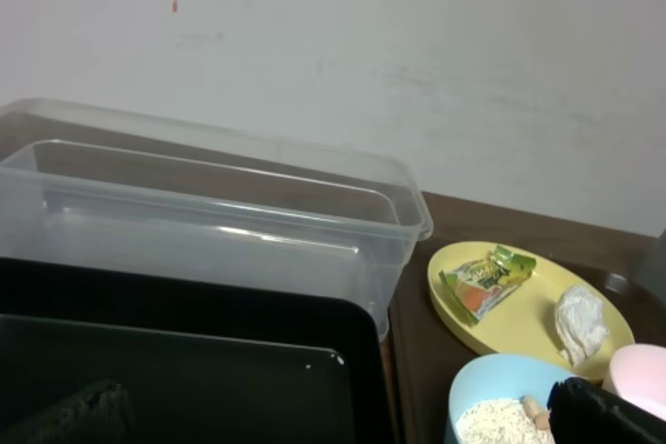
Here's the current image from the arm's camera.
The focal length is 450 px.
> Quick one: is the gripper right or left of the pinkish bowl seen at (659, 378) in the frame?
left
> From the wrist camera's view, toward which side should the yellow plate seen at (514, 329) be moved to get in line with the gripper?
left
